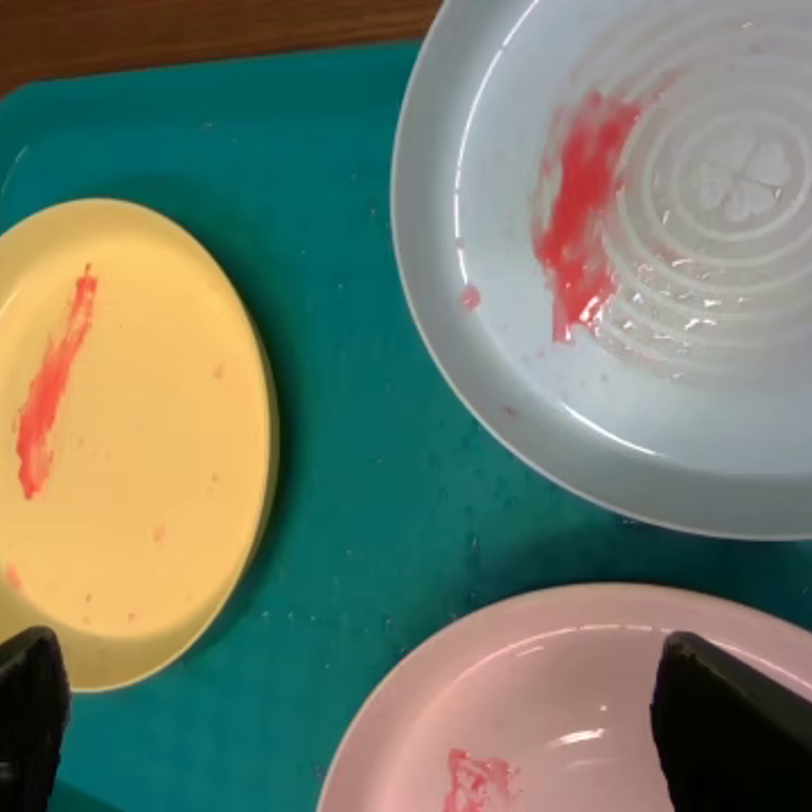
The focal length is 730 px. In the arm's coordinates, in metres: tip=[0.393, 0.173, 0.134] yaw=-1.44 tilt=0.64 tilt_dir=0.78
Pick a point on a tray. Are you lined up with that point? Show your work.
Tray: at (420, 528)
Spot straight below the gripper: (544, 547)
Error right in the picture ≈ -0.040 m
Error up in the picture ≈ 0.003 m
Picture right, in the arm's axes = (cos(yaw), sin(yaw)) = (cos(-1.44), sin(-1.44)) = (0.130, -0.991)
Picture up, in the arm's axes = (-sin(yaw), cos(yaw)) = (0.991, 0.130)
Move = error right × picture right + error up × picture up = -0.040 × (0.130, -0.991) + 0.003 × (0.991, 0.130) = (-0.002, 0.040) m
Goal = tip + move = (0.393, 0.173) + (-0.002, 0.040) = (0.391, 0.213) m
Length of the move = √((-0.002)² + 0.040²) = 0.040 m
Lined up (within 0.02 m)? 0.040 ≥ 0.02, so no
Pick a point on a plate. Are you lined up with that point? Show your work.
Plate: at (95, 425)
Spot straight below the gripper: (544, 547)
Error right in the picture ≈ -0.180 m
Error up in the picture ≈ 0.038 m
Picture right, in the arm's axes = (cos(yaw), sin(yaw)) = (cos(-1.44), sin(-1.44)) = (0.130, -0.991)
Picture up, in the arm's axes = (-sin(yaw), cos(yaw)) = (0.991, 0.130)
Move = error right × picture right + error up × picture up = -0.180 × (0.130, -0.991) + 0.038 × (0.991, 0.130) = (0.014, 0.183) m
Goal = tip + move = (0.393, 0.173) + (0.014, 0.183) = (0.407, 0.356) m
Length of the move = √(0.014² + 0.183²) = 0.184 m
Lined up (within 0.02 m)? 0.184 ≥ 0.02, so no
